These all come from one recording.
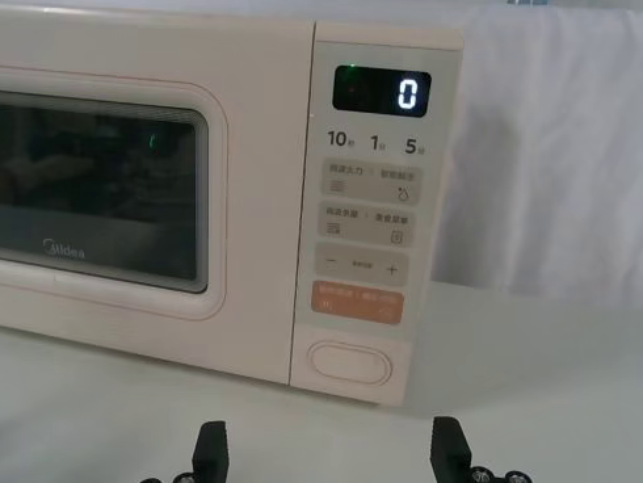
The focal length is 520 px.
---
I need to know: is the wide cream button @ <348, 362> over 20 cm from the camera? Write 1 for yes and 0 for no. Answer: 1
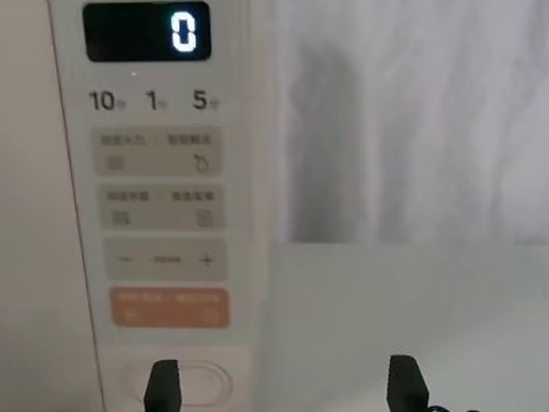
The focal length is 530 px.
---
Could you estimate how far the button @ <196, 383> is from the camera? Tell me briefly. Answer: About 27.6 cm from the camera.
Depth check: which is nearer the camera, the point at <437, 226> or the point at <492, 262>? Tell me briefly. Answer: Going with the point at <492, 262>.
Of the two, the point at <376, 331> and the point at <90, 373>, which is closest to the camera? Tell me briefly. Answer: Going with the point at <90, 373>.
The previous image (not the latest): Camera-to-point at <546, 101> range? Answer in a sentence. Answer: The depth is 59.6 cm.
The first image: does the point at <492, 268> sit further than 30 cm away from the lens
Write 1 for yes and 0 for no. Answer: 1
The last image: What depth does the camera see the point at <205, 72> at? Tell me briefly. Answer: Somewhere near 22.0 cm.
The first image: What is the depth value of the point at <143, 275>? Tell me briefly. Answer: 36.8 cm, roughly.
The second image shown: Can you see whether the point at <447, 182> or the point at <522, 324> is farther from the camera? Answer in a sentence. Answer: That's the point at <447, 182>.
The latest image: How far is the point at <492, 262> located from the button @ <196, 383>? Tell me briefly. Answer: Somewhere around 33.0 cm.
